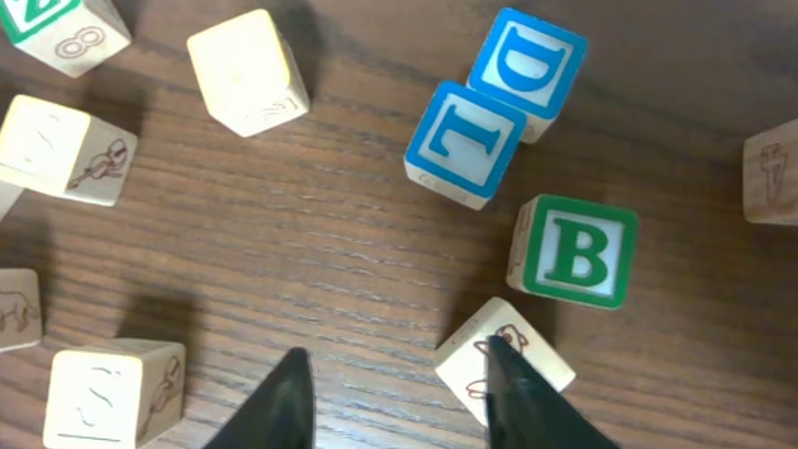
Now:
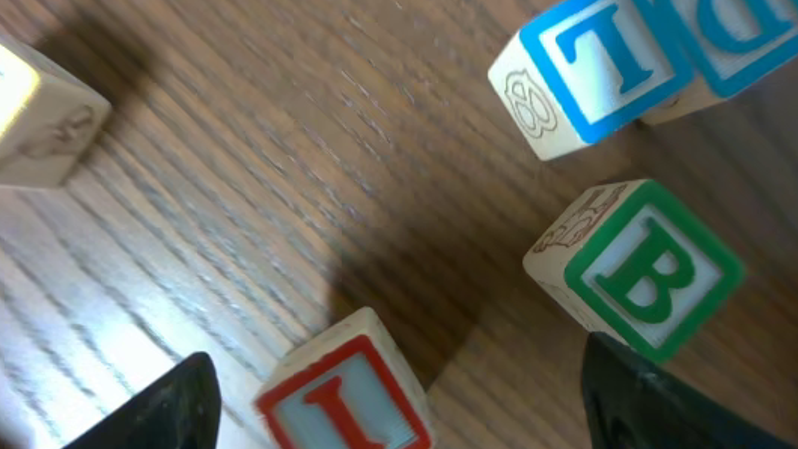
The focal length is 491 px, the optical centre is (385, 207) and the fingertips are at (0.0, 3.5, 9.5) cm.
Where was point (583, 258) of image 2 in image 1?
[531, 268]
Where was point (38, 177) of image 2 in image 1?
[167, 420]
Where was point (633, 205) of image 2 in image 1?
[539, 217]
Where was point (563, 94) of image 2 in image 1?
[455, 178]
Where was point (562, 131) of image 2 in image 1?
[471, 197]
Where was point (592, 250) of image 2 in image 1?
[533, 261]
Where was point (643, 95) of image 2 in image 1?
[503, 147]
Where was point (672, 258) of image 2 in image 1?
[584, 234]
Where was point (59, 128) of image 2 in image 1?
[164, 382]
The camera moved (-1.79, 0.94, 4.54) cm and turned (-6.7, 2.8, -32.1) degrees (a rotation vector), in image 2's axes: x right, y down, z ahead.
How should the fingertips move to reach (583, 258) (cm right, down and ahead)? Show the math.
In image 1: (531, 268)
Lens distortion: small
Corrected for the turn = (531, 268) rotated by (6.7, -2.8, 32.1) degrees = (467, 273)
Disparity in x = 467 - 583 = -116 px
Pixels from centre = 467 - 385 = 82 px
Depth = (focal length * move right - pixels from centre * move ahead) / disparity = (491 * (-1.79) - 82 * 4.54) / (-116) = (-878.89 - 372.28) / (-116) = -1251.17 / (-116) = 10.8 cm
Right of the camera = (x - centre x) * depth / focal length = (583 - 385) * 10.8 / 491 = 4.4 cm
Down from the camera = (y - centre y) * depth / focal length = (258 - 207) * 10.8 / 491 = 1.1 cm
From the fingertips = (right, down, depth) - fingertips = (4.4, 1.1, 10.8) - (0.0, 3.5, 9.5) = (4.4, -2.4, 1.3) cm
Would closing now pinch that exact spot? no
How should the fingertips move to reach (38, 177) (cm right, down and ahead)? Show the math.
In image 1: (167, 420)
Lens distortion: small
Corrected for the turn = (167, 420) rotated by (6.7, -2.8, 32.1) degrees = (80, 210)
Disparity in x = 80 - 38 = 42 px
Pixels from centre = 80 - 385 = -305 px
Depth = (focal length * move right - pixels from centre * move ahead) / disparity = (491 * (-1.79) - (-305) * 4.54) / 42 = (-878.89 - (-1384.7)) / 42 = 505.81 / 42 = 12.0 cm
Right of the camera = (x - centre x) * depth / focal length = (38 - 385) * 12.0 / 491 = -8.5 cm
Down from the camera = (y - centre y) * depth / focal length = (177 - 207) * 12.0 / 491 = -0.7 cm
From the fingertips = (right, down, depth) - fingertips = (-8.5, -0.7, 12.0) - (0.0, 3.5, 9.5) = (-8.5, -4.2, 2.5) cm
Would closing now pinch that exact spot? no
